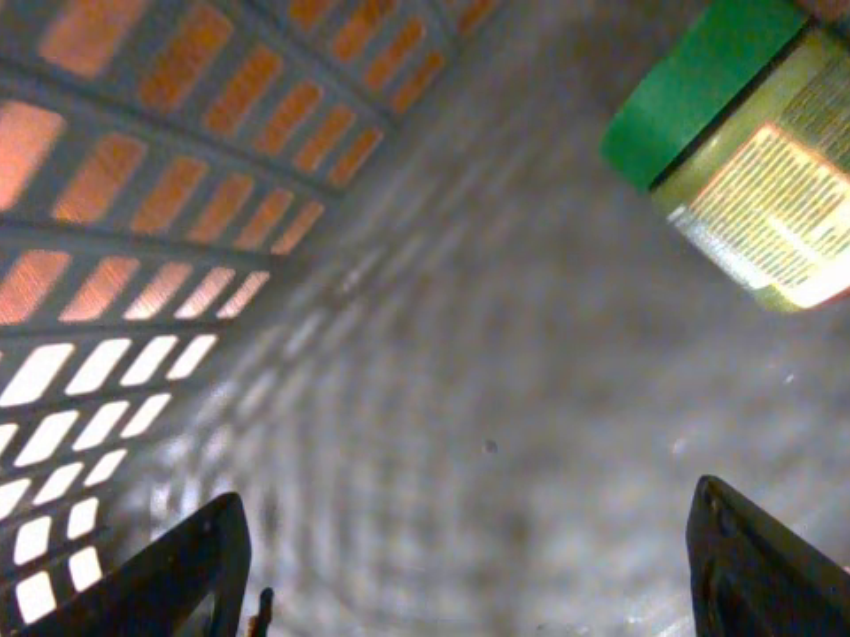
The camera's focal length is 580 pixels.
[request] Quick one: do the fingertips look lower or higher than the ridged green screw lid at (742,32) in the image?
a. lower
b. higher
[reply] a.
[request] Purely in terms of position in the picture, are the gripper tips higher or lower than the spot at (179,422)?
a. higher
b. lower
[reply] b.
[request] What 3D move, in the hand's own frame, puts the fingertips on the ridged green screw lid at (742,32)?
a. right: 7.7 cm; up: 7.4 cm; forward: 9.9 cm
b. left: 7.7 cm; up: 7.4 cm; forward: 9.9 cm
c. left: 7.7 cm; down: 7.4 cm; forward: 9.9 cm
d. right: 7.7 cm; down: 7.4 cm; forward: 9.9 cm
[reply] a.
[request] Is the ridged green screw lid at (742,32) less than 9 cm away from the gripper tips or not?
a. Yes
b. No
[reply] b.
